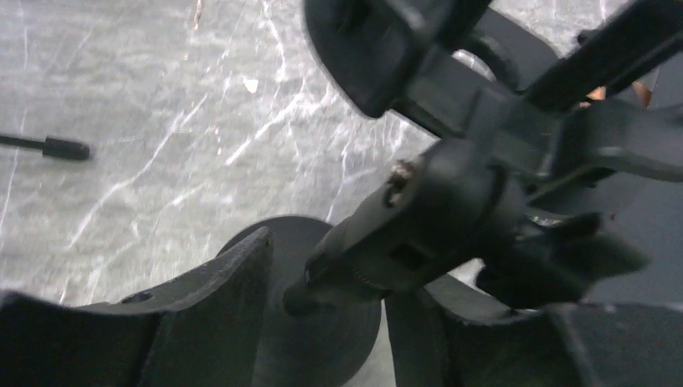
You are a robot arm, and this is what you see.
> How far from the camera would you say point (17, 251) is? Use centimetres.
19.0cm
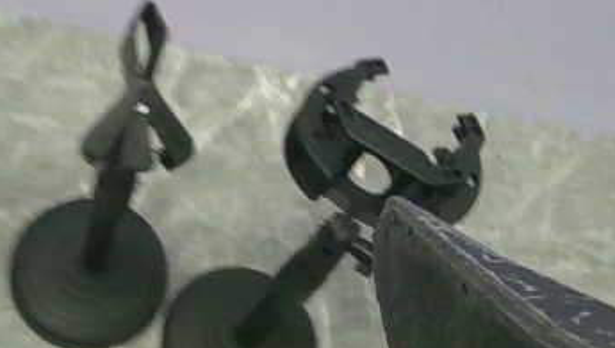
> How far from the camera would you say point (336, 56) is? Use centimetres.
67.4cm
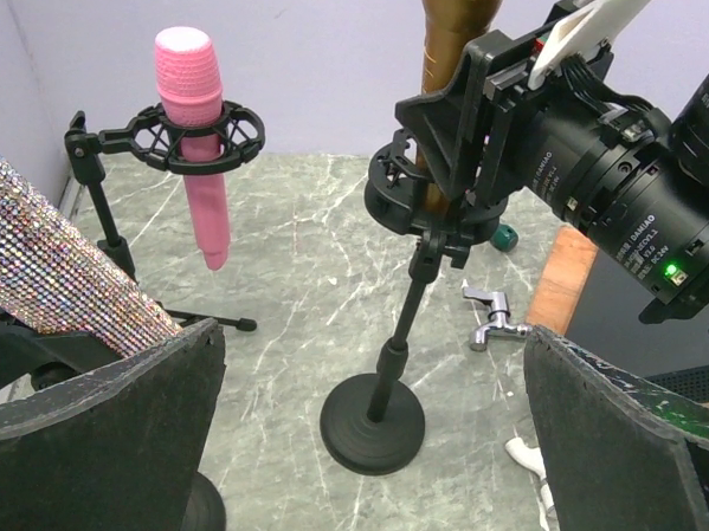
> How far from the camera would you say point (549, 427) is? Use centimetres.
11.9cm
